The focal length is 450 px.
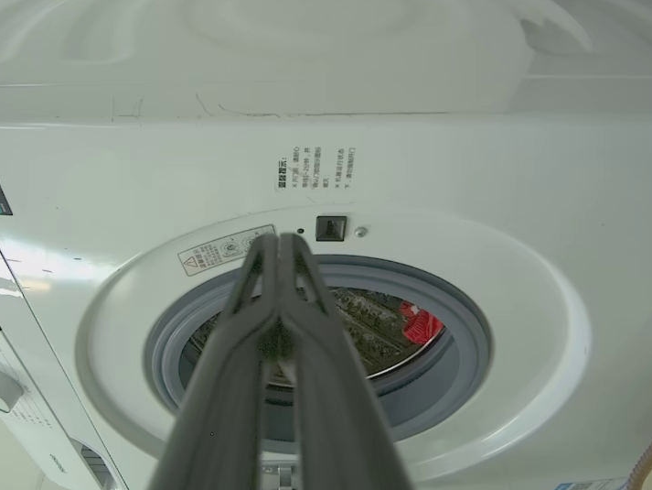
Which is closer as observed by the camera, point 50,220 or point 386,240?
point 50,220

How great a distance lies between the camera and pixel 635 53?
0.370m

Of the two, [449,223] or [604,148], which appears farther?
[449,223]

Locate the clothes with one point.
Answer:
[419, 323]

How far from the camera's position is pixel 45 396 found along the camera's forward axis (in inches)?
17.49

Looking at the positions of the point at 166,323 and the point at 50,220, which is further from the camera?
the point at 166,323

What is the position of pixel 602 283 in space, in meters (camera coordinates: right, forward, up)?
(0.215, 0.375, -0.030)

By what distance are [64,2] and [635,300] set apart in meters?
0.612

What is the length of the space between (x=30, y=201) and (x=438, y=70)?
0.291 m

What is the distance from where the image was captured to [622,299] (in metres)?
0.392

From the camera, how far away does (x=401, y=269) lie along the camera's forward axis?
1.238 feet

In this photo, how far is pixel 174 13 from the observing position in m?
0.415

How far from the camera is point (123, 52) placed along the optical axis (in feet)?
1.070

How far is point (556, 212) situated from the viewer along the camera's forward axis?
1.055ft

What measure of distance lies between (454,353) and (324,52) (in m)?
0.347

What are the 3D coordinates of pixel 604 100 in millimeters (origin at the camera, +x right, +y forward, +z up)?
(172, 291, 90)

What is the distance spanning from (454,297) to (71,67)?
1.167 ft

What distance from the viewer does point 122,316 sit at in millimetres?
383
